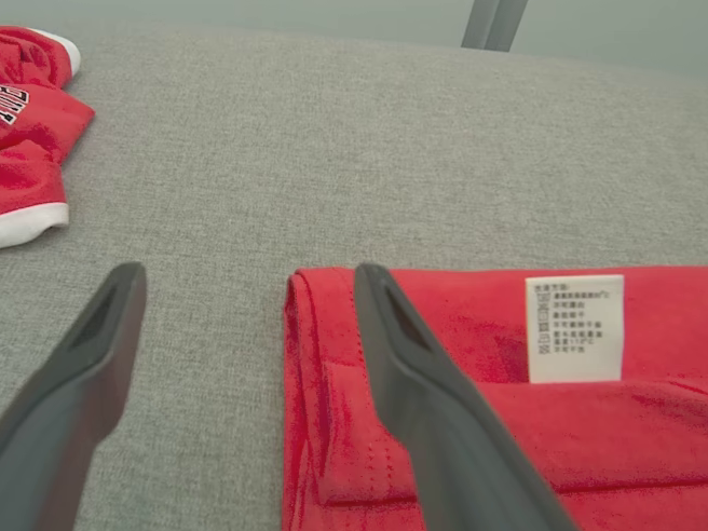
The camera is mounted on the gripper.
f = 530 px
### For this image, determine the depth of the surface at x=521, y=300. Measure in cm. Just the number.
18.8

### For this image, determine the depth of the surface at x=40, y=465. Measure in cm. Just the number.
6.0

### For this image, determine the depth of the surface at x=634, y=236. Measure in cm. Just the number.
25.3

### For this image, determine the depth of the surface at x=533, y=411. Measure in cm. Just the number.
16.1

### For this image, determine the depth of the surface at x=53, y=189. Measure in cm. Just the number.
19.1

